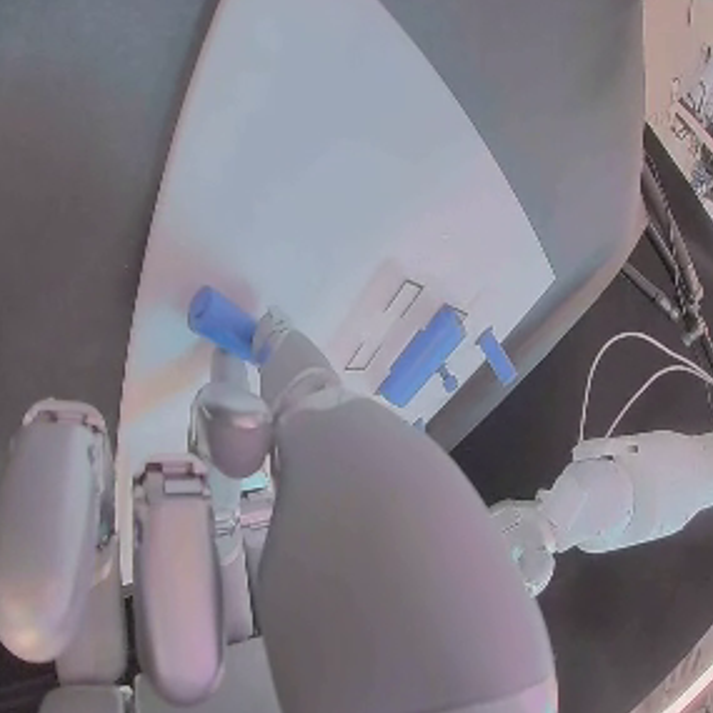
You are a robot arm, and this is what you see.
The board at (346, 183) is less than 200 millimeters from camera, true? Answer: Yes
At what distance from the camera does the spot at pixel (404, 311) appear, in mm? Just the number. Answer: 179
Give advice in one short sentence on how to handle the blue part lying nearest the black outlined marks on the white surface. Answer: Grasp it gently across its narrow sides and lift it straight up so it doesn't knock the small pieces beside it.
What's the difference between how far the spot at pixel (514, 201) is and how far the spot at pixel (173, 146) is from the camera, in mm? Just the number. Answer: 115
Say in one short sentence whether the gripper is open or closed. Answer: The thumb and one finger are pinched closed around an object, while the other fingers are not gripping it.
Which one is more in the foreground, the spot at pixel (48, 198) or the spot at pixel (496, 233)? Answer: spot at pixel (48, 198)
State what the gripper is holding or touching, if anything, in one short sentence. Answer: The robot hand is holding a blue cylindrical piece between its fingertips.
